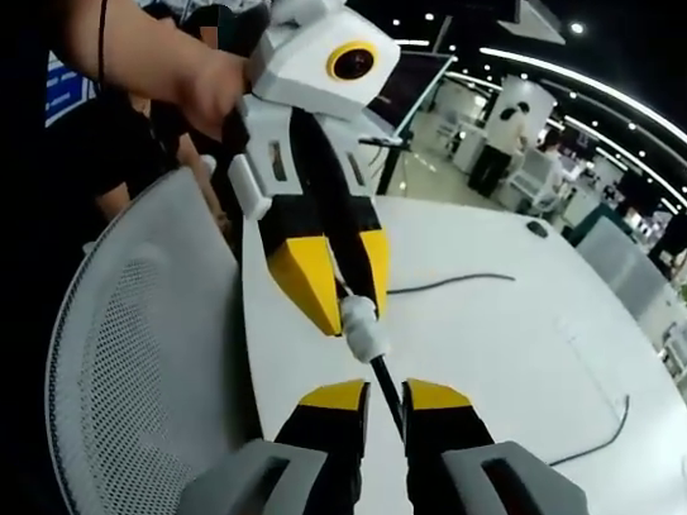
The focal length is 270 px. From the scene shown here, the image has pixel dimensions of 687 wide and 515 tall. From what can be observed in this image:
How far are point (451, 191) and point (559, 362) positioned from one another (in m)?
3.09

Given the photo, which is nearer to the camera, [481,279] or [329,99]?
[329,99]

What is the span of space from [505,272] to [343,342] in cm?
43.6

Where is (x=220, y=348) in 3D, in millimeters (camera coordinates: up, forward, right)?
(-105, 275, -144)

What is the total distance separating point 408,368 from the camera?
1.012ft

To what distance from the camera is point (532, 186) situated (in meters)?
2.36

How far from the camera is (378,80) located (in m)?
0.14

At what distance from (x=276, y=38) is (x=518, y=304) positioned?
57.1cm

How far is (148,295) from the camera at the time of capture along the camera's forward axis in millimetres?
195

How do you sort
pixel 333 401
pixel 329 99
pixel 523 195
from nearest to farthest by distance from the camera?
pixel 333 401 < pixel 329 99 < pixel 523 195

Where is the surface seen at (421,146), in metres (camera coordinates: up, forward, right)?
(2.014, 4.381, 1.376)

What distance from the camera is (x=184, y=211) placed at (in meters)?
0.26

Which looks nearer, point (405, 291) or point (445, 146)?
point (405, 291)

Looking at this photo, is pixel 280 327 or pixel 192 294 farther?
pixel 280 327

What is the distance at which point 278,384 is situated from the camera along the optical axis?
0.26 metres

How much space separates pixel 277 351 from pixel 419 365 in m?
0.18

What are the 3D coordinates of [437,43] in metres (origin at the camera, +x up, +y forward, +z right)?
(0.566, 0.506, 0.226)

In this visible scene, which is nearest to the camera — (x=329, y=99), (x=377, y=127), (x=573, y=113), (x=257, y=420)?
(x=329, y=99)

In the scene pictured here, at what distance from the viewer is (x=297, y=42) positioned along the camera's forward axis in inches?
3.99

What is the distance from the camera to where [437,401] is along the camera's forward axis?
0.267 ft

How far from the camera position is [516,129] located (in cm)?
260.3

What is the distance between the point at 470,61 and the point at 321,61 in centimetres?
636.8

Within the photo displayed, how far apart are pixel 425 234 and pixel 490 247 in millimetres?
197
